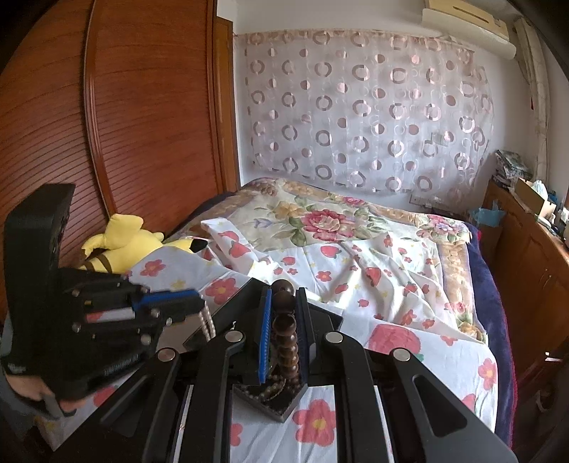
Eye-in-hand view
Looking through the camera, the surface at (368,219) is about 1.053 m away.
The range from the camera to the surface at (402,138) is 1.475 m.
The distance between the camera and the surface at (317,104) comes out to 1.612 m.
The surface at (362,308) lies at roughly 0.601 m from the camera.
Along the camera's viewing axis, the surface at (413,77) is 1.140 m out.
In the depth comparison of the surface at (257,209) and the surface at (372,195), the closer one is the surface at (257,209).
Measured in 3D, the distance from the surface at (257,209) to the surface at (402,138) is 1.362 m.
